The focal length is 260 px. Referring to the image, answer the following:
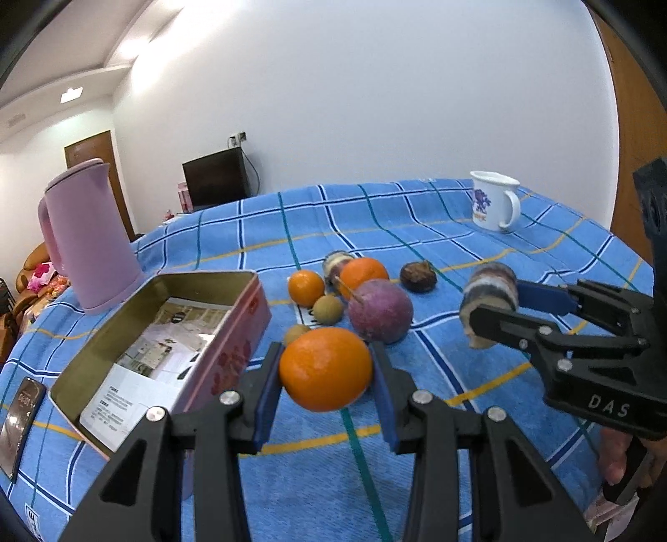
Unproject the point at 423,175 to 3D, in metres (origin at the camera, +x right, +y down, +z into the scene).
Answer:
(0.529, -0.597, 1.230)

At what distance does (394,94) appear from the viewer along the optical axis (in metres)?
1.046

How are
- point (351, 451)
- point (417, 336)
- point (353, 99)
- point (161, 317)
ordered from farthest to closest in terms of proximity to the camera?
point (353, 99) → point (161, 317) → point (417, 336) → point (351, 451)

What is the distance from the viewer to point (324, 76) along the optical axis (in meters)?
1.133

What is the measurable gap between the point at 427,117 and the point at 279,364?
1414mm

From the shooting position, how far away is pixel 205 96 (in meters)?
1.524

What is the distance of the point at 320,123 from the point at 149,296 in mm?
1476

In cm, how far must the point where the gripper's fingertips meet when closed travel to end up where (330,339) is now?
3.4

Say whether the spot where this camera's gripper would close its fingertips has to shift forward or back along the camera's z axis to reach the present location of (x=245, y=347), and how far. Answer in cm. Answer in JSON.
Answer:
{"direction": "forward", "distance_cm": 6.3}

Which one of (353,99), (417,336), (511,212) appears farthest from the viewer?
(353,99)

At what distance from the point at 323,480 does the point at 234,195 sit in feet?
6.443

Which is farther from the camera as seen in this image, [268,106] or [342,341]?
[268,106]

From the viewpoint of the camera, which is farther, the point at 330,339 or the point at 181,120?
the point at 181,120

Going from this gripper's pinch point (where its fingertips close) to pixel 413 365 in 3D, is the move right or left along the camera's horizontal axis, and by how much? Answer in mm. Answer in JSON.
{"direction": "right", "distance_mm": 63}

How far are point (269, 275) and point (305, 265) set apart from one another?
49 mm

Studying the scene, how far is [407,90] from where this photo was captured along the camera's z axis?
1.003 meters

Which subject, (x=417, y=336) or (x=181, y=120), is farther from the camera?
(x=181, y=120)

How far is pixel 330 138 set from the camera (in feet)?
4.441

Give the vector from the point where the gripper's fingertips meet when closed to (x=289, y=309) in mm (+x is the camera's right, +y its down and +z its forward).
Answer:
(-36, -11, 121)

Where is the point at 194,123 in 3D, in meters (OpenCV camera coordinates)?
(-1.194, -1.455, 1.728)

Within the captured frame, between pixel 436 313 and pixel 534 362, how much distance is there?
131 mm

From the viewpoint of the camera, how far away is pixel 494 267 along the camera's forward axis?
0.135 metres

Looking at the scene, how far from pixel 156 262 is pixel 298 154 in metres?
1.380

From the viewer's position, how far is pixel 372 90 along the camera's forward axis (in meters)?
1.083

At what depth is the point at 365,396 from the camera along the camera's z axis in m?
0.159

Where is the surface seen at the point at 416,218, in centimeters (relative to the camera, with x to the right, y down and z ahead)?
(16.6, -12.3, 44.1)

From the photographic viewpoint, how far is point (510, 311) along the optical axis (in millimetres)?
107
